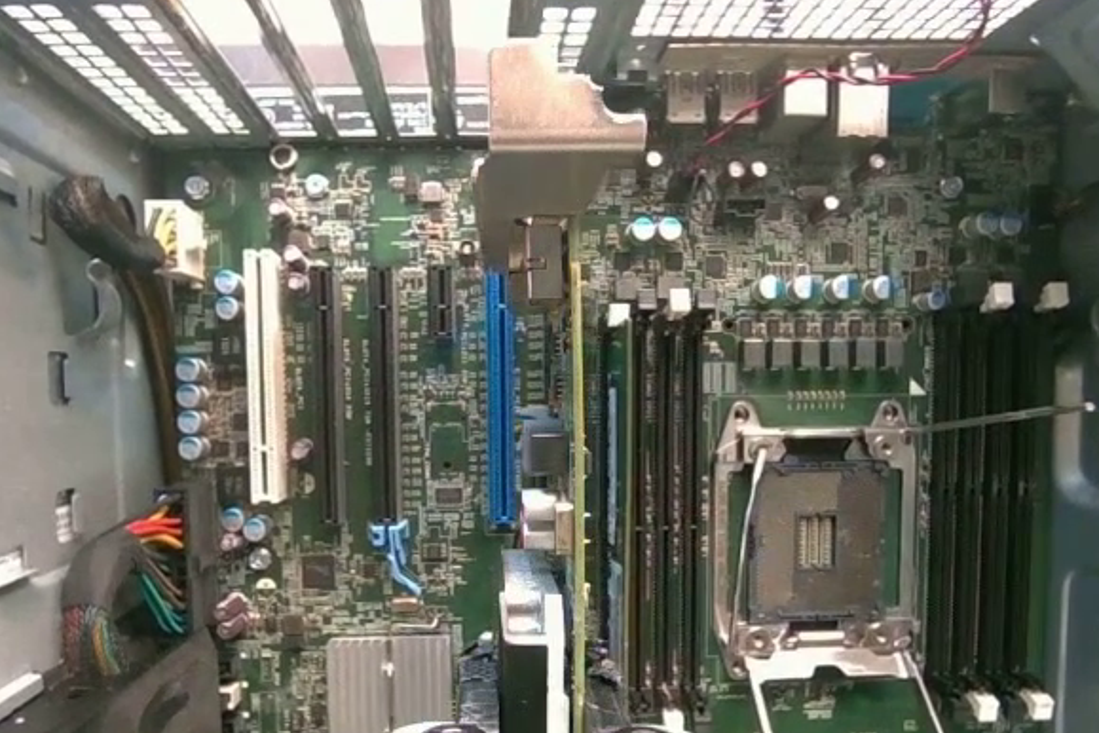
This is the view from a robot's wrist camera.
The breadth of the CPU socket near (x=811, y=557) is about 78 millimeters.
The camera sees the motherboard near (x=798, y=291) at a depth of 262 millimeters.
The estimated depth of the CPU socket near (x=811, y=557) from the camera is 276 millimeters.
